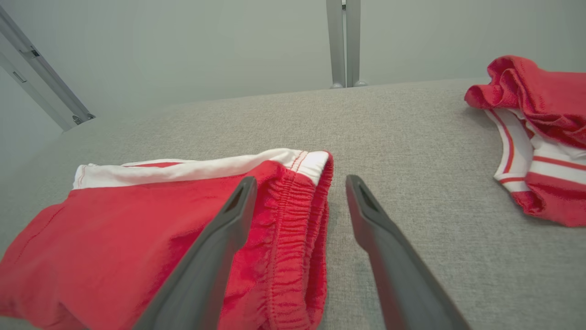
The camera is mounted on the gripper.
camera to point [78, 119] distance pls
Give it in centimetres.
Answer: 83.2cm
Estimate the depth separation of point [430, 19] relative to point [359, 312]. Give it in centimetres.
Answer: 35.7cm
What distance is point [93, 272] from the camera at, in centimetres?
Answer: 13.9cm
If you measured straight from point [78, 119] to point [359, 312] with a ruler, what would you get, in centimetres?
Answer: 113.6cm
In the actual world, point [93, 272] is how far from point [292, 233], in centimetres?
Answer: 13.2cm
